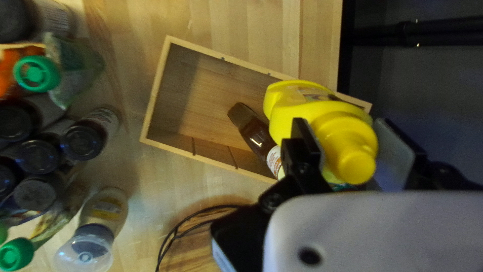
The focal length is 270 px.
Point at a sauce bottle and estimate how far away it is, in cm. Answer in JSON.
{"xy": [86, 137], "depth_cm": 30.2}
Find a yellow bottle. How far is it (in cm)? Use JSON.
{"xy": [332, 126], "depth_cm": 14.7}
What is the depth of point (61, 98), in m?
0.269
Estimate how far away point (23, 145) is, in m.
0.291
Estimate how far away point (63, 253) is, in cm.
31.2
